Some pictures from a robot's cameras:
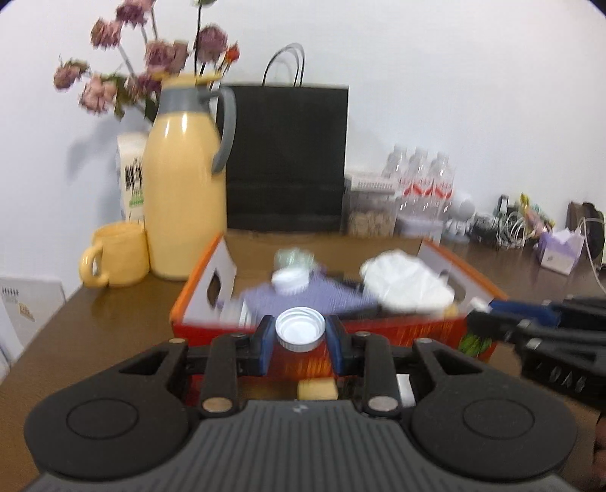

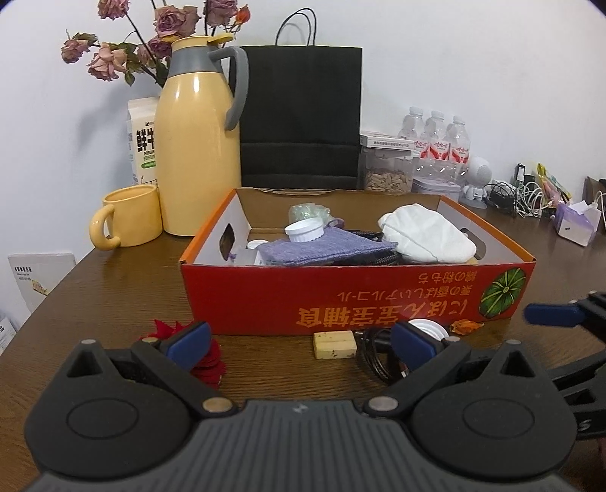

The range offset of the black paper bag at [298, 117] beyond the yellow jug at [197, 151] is one hundred twenty-eight millimetres.
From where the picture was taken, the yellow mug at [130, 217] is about three hundred sixty-one millimetres away.
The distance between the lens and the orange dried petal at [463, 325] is two hundred twenty-seven millimetres.
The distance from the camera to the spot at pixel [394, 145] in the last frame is four hundred seventy-five millimetres.
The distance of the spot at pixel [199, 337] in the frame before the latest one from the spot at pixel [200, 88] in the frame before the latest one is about three hundred fifty millimetres.
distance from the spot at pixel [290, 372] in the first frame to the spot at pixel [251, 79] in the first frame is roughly five hundred ninety-four millimetres
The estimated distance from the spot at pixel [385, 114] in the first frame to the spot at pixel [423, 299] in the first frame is five hundred twenty-two millimetres.
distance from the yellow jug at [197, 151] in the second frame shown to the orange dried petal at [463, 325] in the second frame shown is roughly three hundred eighty-six millimetres
